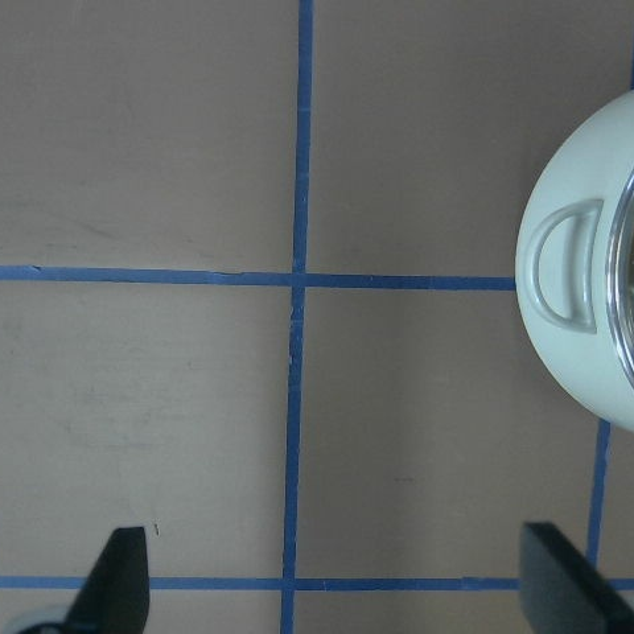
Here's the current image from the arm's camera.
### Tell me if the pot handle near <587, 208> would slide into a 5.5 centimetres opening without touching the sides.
Yep

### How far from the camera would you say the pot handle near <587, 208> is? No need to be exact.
33 centimetres

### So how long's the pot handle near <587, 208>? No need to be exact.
6 centimetres

